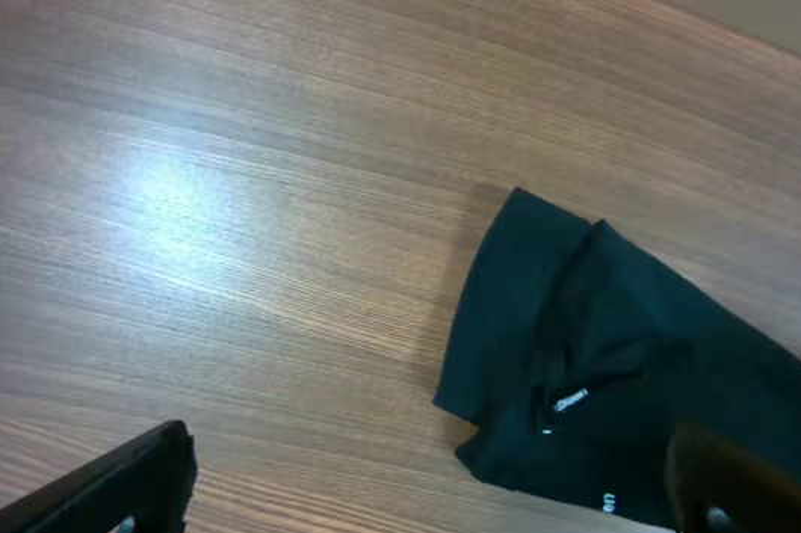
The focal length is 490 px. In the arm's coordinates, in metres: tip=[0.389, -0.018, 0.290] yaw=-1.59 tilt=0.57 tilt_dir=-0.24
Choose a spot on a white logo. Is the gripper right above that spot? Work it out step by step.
White logo: at (570, 400)
Where the gripper would land: (380, 351)
Gap right in the image ≈ 0.149 m
Gap up in the image ≈ -0.037 m
Image right, in the arm's axes = (cos(yaw), sin(yaw)) = (cos(-1.59), sin(-1.59)) = (-0.019, -1.000)
Image up, in the arm's axes = (-sin(yaw), cos(yaw)) = (1.000, -0.019)
Move = gap right * image right + gap up * image up = 0.149 * (-0.019, -1.000) + (-0.037) * (1.000, -0.019) = (-0.040, -0.148) m
New position = tip + move = (0.389, -0.018) + (-0.040, -0.148) = (0.349, -0.166) m
Distance to move = sqrt((-0.040)^2 + (-0.148)^2) = 0.153 m
Lined up (within 0.02 m)? 0.153 >= 0.02, so no
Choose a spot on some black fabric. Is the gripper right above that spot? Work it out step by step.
Black fabric: at (587, 329)
Where the gripper would land: (380, 351)
Gap right in the image ≈ 0.163 m
Gap up in the image ≈ 0.019 m
Image right, in the arm's axes = (cos(yaw), sin(yaw)) = (cos(-1.59), sin(-1.59)) = (-0.019, -1.000)
Image up, in the arm's axes = (-sin(yaw), cos(yaw)) = (1.000, -0.019)
Move = gap right * image right + gap up * image up = 0.163 * (-0.019, -1.000) + 0.019 * (1.000, -0.019) = (0.016, -0.163) m
New position = tip + move = (0.389, -0.018) + (0.016, -0.163) = (0.405, -0.181) m
Distance to move = sqrt(0.016^2 + (-0.163)^2) = 0.164 m
Lined up (within 0.02 m)? 0.164 >= 0.02, so no
